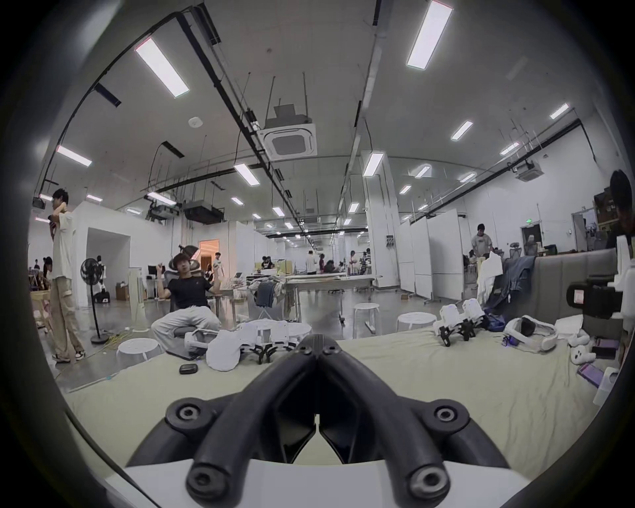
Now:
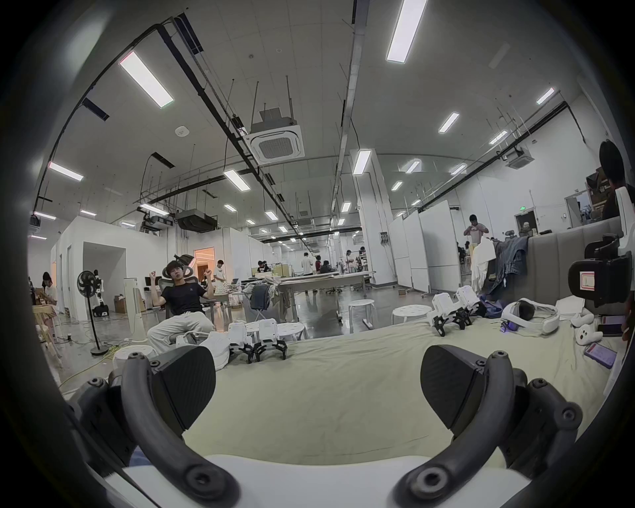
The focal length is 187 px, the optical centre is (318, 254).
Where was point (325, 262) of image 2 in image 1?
[330, 261]
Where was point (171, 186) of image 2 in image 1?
[180, 175]
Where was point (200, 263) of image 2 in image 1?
[203, 254]
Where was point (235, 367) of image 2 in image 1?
[246, 367]
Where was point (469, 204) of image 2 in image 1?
[476, 213]
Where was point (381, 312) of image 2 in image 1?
[384, 315]
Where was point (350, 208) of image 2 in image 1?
[357, 208]
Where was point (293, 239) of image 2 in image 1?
[298, 236]
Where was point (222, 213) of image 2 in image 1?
[229, 206]
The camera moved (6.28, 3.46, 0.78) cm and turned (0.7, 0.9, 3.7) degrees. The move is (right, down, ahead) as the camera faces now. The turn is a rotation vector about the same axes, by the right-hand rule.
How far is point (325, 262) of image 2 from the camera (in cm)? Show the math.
Same point in image 1: (330, 261)
Lens distortion: small
Corrected for the turn = (330, 261) rotated by (-0.7, -0.9, -3.7) degrees = (328, 263)
Disparity in x = 328 − 325 = 3 px, too small to triangulate
Estimated depth ≈ 726.8 cm
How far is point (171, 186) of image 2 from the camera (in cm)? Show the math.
Same point in image 1: (180, 175)
Lens distortion: too large to triangulate
Estimated depth ≈ 568.8 cm
